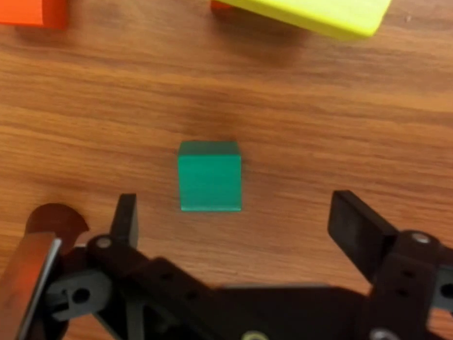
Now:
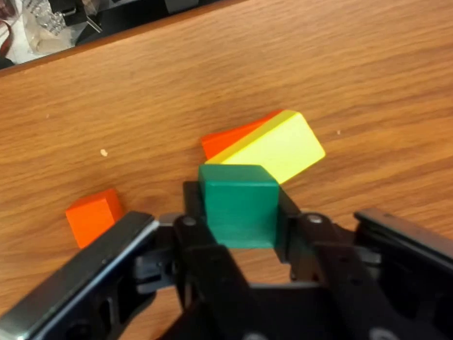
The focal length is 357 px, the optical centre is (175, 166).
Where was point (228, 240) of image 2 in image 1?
moved
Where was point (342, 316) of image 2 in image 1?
on the gripper
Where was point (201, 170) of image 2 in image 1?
moved
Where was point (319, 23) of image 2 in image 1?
out of view
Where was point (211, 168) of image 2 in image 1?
moved
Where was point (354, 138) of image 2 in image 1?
[424, 35]
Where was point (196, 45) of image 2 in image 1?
out of view
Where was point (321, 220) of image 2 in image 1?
on the gripper
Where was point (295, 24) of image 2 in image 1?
out of view
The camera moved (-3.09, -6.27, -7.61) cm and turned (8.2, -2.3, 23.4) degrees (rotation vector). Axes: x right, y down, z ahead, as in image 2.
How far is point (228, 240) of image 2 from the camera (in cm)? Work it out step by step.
In image 1: it moved, so can't triangulate
Depth by eye ≈ 14.9 cm
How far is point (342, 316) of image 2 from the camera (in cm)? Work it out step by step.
In image 1: it moves with the camera, so can't triangulate
Depth by eye ≈ 7.7 cm
